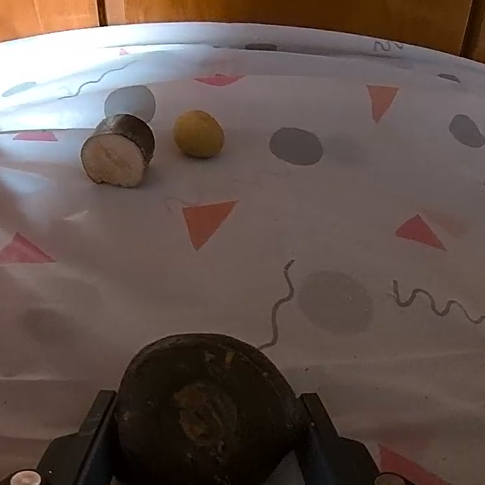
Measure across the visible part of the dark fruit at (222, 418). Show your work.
True span ≈ 4.6 cm
Opposite edges: (117, 418), (298, 418)
Apparent span = 298 - 117 = 181 px
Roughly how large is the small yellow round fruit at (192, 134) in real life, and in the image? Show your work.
True span ≈ 2.6 cm
Opposite edges: (173, 134), (223, 134)
Apparent span = 223 - 173 = 50 px
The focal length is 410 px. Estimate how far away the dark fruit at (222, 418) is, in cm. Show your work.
Depth = focal length × true span / apparent span = 410 × 4.6 / 181 = 10.4 cm
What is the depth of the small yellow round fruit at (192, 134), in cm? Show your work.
Depth = focal length × true span / apparent span = 410 × 2.6 / 50 = 21.3 cm
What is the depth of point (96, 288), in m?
0.150
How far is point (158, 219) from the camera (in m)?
0.179
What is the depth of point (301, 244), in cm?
17.2
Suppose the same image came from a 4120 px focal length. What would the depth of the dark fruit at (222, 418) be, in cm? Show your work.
Depth = focal length × true span / apparent span = 4120 × 4.6 / 181 = 104.7 cm
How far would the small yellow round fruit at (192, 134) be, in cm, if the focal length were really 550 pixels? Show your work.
Depth = focal length × true span / apparent span = 550 × 2.6 / 50 = 28.6 cm
